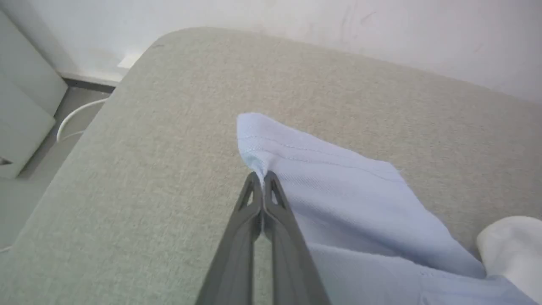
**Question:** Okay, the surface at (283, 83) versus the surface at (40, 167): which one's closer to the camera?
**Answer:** surface at (283, 83)

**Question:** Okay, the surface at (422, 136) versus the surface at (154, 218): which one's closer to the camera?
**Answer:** surface at (154, 218)

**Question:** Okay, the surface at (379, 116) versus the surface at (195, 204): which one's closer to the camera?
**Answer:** surface at (195, 204)

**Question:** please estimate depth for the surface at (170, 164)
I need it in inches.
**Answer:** 7.5

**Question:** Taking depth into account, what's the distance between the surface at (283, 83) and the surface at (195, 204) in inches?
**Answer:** 6.8

